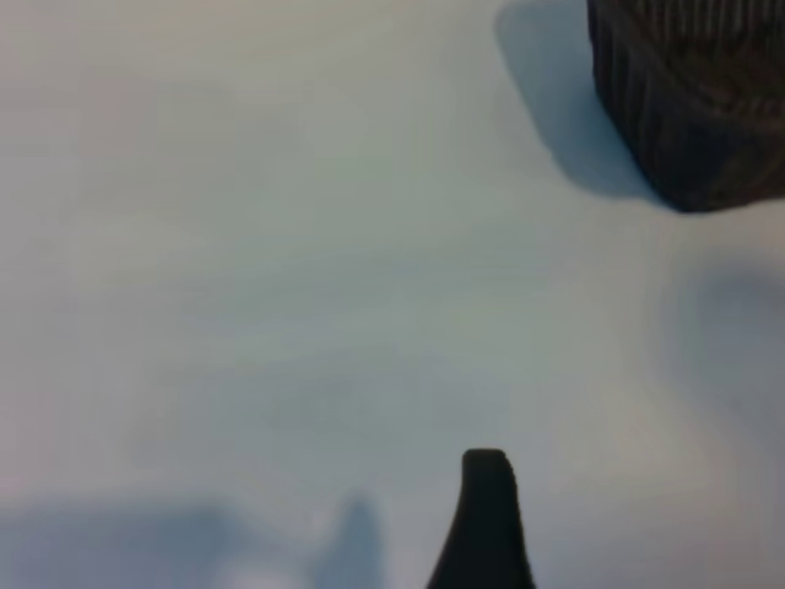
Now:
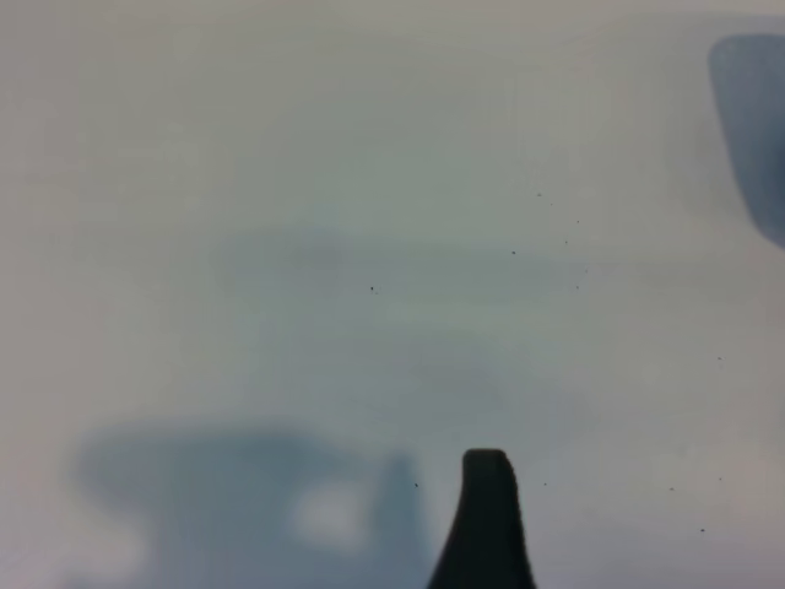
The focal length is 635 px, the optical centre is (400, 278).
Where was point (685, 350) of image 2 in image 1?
[527, 307]
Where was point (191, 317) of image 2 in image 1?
[34, 394]
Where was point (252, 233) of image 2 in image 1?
[84, 292]
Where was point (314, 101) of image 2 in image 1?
[127, 142]
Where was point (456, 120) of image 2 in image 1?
[278, 135]
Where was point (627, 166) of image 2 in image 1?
[447, 148]
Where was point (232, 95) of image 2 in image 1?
[34, 151]
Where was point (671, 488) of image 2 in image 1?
[538, 436]
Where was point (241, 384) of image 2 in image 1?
[103, 451]
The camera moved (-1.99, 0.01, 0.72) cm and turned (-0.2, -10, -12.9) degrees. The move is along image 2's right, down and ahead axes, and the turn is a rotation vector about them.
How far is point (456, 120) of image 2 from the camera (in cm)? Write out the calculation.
In image 1: (278, 135)
Lens distortion: small
Without the rotation = (278, 135) rotated by (0.2, 10, 12.9) degrees = (424, 124)
Shift in x = 424 - 456 = -32 px
Pixels from centre = 424 - 400 = 24 px
Depth = (focal length * move right - pixels from centre * move ahead) / shift = (635 * (-1.99) - 24 * 0.72) / (-32) = (-1263.65 - 17.28) / (-32) = -1280.93 / (-32) = 40.0 cm
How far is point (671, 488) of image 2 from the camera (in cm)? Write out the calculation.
In image 1: (538, 436)
Lens distortion: small
Without the rotation = (538, 436) rotated by (0.2, 10, 12.9) degrees = (617, 482)
Shift in x = 617 - 671 = -54 px
Pixels from centre = 617 - 400 = 217 px
Depth = (focal length * move right - pixels from centre * move ahead) / shift = (635 * (-1.99) - 217 * 0.72) / (-54) = (-1263.65 - 156.24) / (-54) = -1419.89 / (-54) = 26.3 cm
